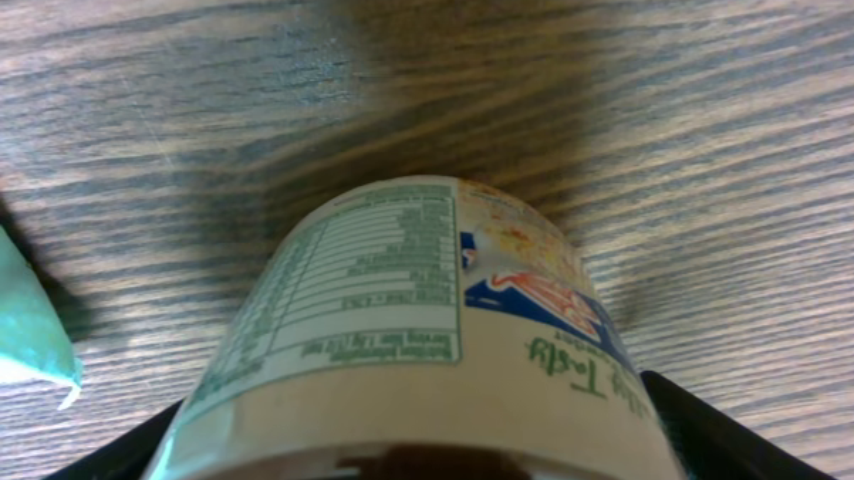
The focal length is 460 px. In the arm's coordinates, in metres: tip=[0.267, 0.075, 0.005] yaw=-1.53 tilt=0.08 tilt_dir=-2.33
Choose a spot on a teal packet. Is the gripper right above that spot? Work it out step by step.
Teal packet: at (36, 347)
Going straight down, the gripper lands at: (446, 347)
Offset right in the picture ≈ -0.078 m
Offset up in the picture ≈ 0.014 m
Picture right, in the arm's axes = (cos(yaw), sin(yaw)) = (cos(-1.53), sin(-1.53)) = (0.041, -0.999)
Picture up, in the arm's axes = (-sin(yaw), cos(yaw)) = (0.999, 0.041)
Move = offset right × picture right + offset up × picture up = -0.078 × (0.041, -0.999) + 0.014 × (0.999, 0.041) = (0.011, 0.078) m
Goal = tip + move = (0.267, 0.075) + (0.011, 0.078) = (0.278, 0.153) m
Length of the move = √(0.011² + 0.078²) = 0.079 m
Lined up (within 0.02 m)? 0.079 ≥ 0.02, so no
